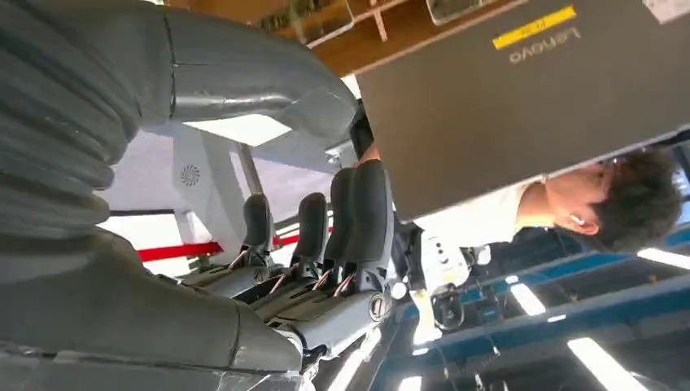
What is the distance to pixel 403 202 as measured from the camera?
334 millimetres

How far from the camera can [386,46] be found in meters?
0.24

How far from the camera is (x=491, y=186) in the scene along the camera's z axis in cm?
31.2
